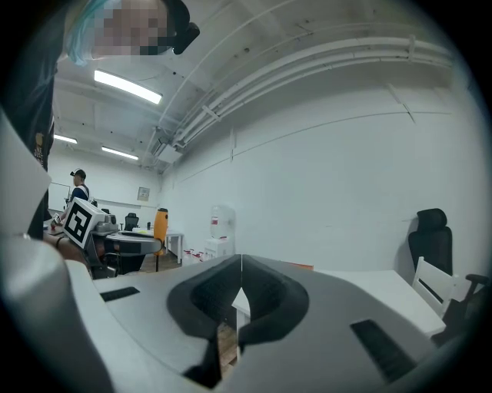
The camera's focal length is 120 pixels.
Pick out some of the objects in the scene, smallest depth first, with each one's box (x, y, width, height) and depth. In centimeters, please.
- orange punching bag: [154, 208, 14, 64], 19.8 cm
- white air conditioner: [150, 128, 32, 35], 258.2 cm
- framed picture: [138, 187, 12, 15], 369.4 cm

